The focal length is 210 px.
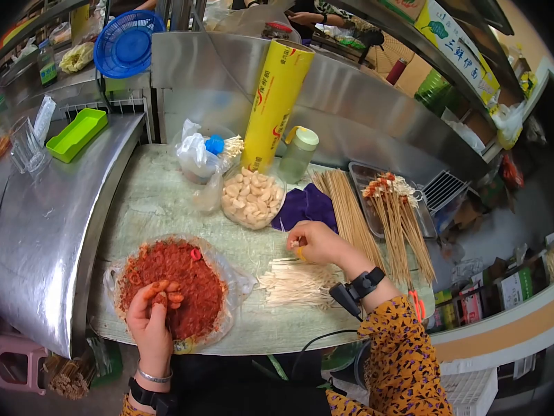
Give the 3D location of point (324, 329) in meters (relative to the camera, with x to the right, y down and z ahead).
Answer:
(0.107, 0.268, 0.410)

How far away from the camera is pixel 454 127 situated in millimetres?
668

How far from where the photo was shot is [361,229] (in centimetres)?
56.7

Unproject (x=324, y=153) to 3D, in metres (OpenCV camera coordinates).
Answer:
(0.173, -0.199, 0.743)

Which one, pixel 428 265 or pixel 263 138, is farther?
pixel 428 265

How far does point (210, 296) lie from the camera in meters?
0.345

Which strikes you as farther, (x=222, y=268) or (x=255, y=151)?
(x=255, y=151)

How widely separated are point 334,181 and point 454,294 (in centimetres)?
176.5

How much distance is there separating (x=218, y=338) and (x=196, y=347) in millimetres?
42

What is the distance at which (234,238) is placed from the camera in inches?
18.40

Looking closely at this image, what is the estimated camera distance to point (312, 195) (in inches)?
23.03

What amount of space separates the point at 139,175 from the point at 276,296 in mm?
455

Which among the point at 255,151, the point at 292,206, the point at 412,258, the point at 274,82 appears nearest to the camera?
the point at 274,82

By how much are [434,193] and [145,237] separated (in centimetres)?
127.7

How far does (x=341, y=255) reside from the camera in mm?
353

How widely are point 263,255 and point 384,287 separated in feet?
0.870

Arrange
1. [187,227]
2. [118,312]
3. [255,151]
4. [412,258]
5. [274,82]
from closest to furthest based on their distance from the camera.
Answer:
1. [118,312]
2. [274,82]
3. [187,227]
4. [255,151]
5. [412,258]

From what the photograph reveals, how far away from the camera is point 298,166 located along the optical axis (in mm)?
605

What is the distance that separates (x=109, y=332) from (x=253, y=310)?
30.8cm

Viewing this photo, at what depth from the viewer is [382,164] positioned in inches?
31.06

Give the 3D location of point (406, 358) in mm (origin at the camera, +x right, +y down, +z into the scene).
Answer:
(194, 217, 211)

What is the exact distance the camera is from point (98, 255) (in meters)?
0.337

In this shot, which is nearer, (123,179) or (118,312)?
(118,312)
